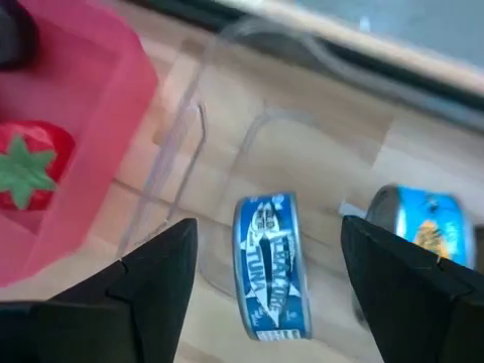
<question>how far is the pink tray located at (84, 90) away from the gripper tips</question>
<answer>~22.9 centimetres.</answer>
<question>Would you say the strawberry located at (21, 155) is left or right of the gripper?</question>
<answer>Left.</answer>
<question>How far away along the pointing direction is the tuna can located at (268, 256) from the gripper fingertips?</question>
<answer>~4.3 centimetres.</answer>
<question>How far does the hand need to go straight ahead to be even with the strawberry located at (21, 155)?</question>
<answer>~10.6 centimetres.</answer>
